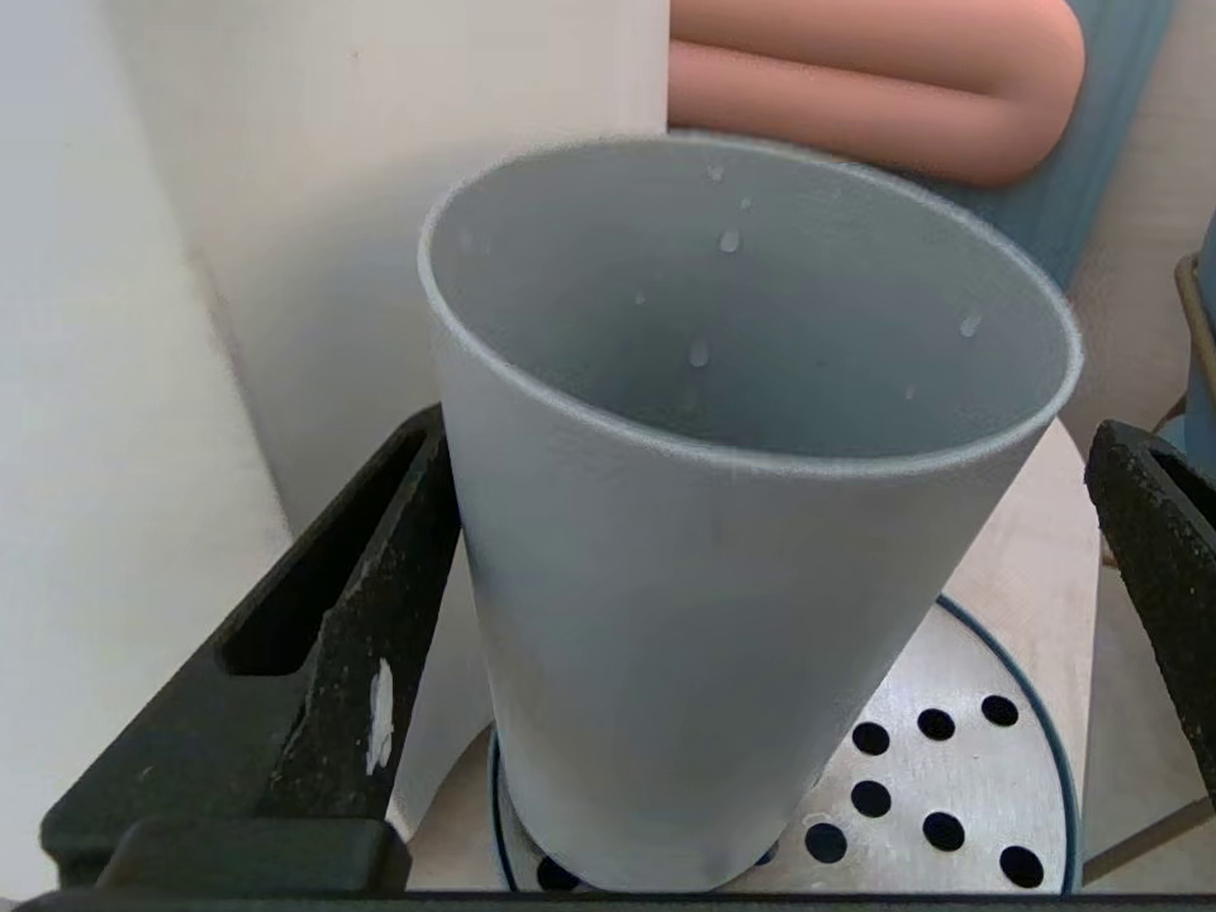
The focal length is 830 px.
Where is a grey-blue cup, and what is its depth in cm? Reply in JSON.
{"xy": [758, 352], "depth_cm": 14.4}
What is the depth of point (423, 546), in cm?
10.3
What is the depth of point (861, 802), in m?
0.167
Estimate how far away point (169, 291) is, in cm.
10.2
